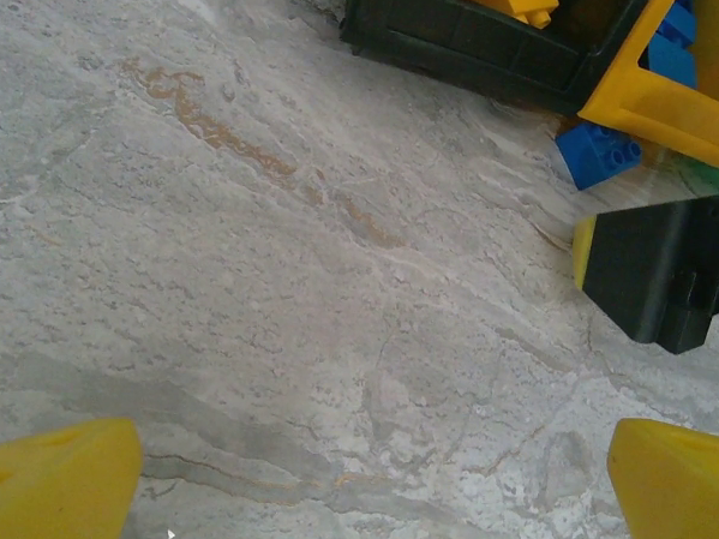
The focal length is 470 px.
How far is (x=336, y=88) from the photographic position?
0.204 metres

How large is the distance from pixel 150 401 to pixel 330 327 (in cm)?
6.7

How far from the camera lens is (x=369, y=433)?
0.179m

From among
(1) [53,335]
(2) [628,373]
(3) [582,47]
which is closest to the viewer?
(1) [53,335]

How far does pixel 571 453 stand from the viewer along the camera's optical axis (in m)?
0.215

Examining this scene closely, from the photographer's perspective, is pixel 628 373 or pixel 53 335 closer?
pixel 53 335

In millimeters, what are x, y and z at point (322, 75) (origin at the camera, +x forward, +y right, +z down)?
(202, -16, -84)

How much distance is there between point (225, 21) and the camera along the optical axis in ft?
0.621

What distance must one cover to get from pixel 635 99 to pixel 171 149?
0.209 m

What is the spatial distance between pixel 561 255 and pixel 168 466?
0.648 ft

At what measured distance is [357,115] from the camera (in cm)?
20.5

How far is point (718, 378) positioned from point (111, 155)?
1.074 ft

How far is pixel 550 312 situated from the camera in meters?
0.226

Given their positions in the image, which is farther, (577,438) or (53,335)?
(577,438)

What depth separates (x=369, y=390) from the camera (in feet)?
0.599

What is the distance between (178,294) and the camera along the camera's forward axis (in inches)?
6.39

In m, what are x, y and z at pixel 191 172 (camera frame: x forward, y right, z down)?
(0.172, -0.061, -0.035)
